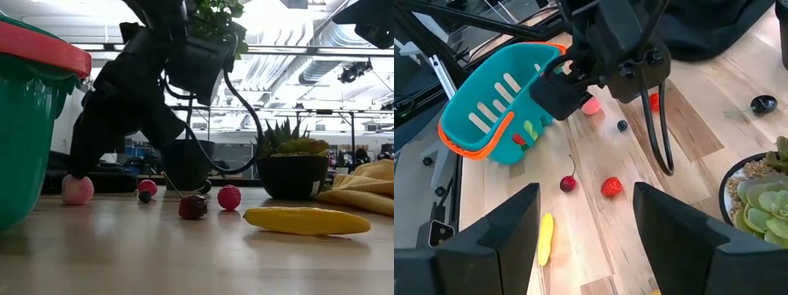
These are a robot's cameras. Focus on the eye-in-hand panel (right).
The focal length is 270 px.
Operator: How far is the bumpy red strawberry at (611, 187) from the end of the gripper fingers?
Options: 17 inches | 9 inches
Robot: 9 inches
Operator: Along the gripper's pointing direction, would the dark red cherry at (568, 184) lie beyond a 5.6 inches advance?
Options: Yes | No
Robot: Yes
Operator: If the jaws kept going straight ahead, would they pass within 2 inches of the dark red cherry at (568, 184)?
Options: No | Yes
Robot: No
